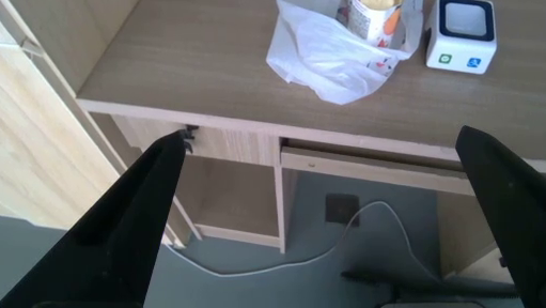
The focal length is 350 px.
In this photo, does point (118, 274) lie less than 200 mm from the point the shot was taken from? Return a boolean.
True

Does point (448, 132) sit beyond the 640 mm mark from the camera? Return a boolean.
False

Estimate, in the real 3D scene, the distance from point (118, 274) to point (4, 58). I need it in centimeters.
I get 51.9 cm.

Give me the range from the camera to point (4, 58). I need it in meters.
Maybe 0.474 m.

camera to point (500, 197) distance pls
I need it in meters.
It's about 0.100 m away.

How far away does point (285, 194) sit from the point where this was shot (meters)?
It's about 0.806 m away.

